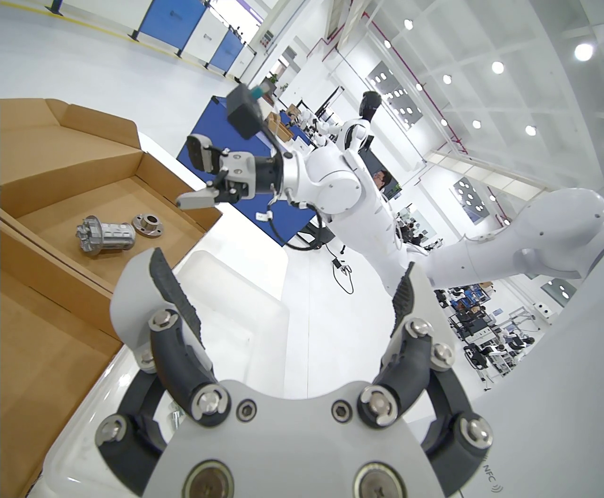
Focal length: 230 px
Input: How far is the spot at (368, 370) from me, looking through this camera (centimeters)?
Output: 196.1 cm
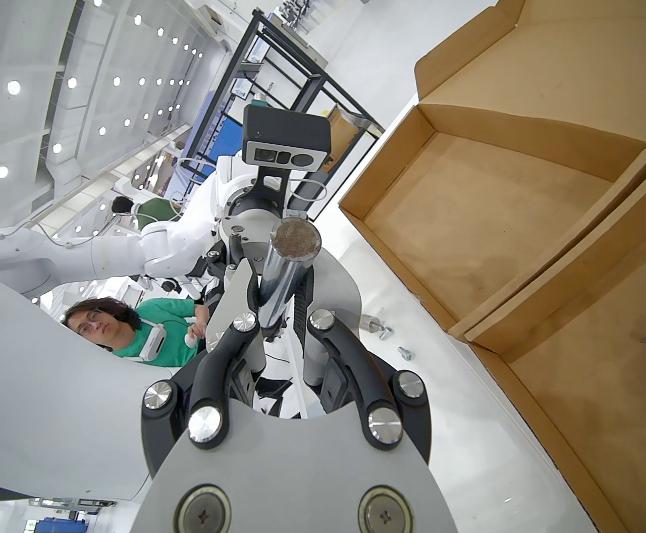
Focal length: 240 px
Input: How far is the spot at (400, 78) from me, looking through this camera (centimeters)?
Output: 192.3 cm
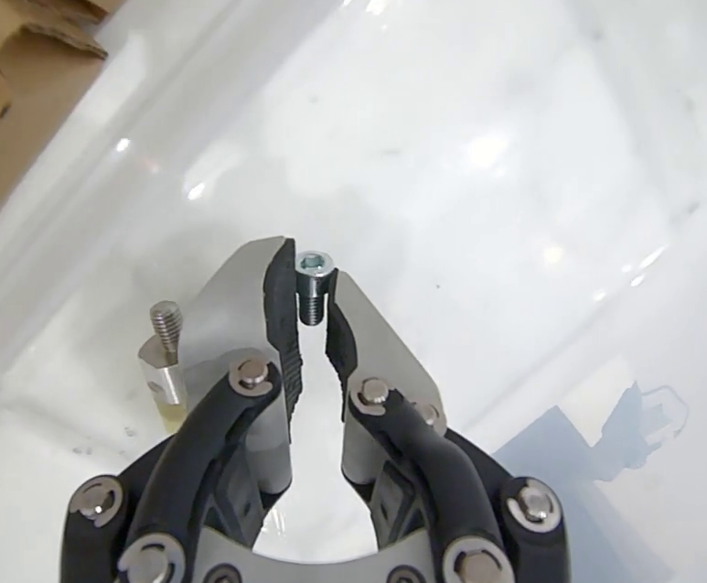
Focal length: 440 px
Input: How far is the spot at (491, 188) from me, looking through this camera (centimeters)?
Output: 16.3 cm
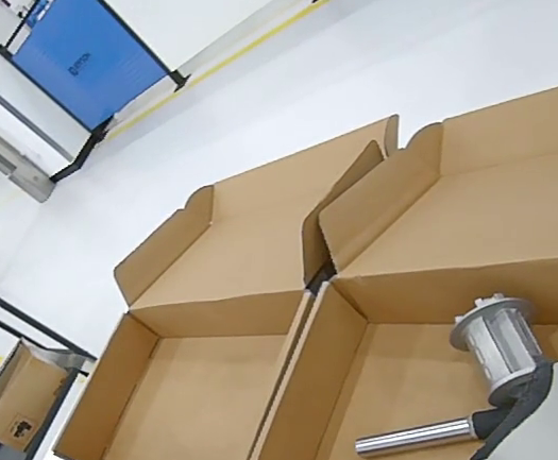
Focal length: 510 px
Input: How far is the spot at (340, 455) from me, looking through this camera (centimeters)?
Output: 39.8 cm
